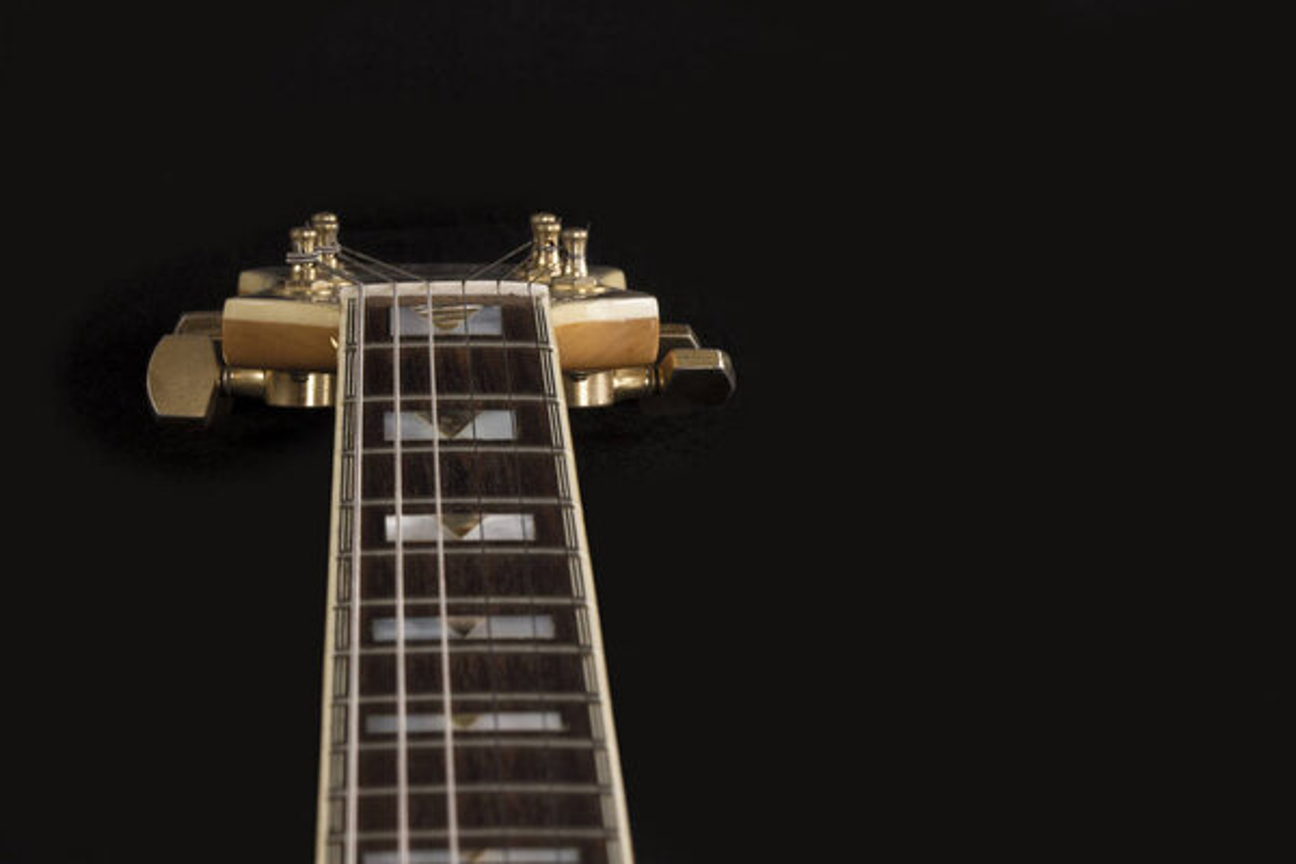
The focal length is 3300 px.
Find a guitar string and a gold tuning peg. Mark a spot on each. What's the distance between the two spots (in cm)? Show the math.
Guitar string: at (480, 502), depth ≈ 66.0 cm
Gold tuning peg: at (214, 383), depth ≈ 76.9 cm
Offset across the image ≈ 7.2 cm
Depth offset = 76.9 − 66.0 = 10.9 cm
Distance = √(offset across the image² + depth offset²) = √(7.2² + 10.9²) = 13.1 cm
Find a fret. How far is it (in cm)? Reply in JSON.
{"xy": [495, 698], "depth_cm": 61.1}
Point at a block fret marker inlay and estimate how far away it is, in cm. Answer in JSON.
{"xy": [471, 722], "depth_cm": 60.6}
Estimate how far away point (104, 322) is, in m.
0.846
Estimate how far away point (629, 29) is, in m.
0.857
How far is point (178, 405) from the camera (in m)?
0.767
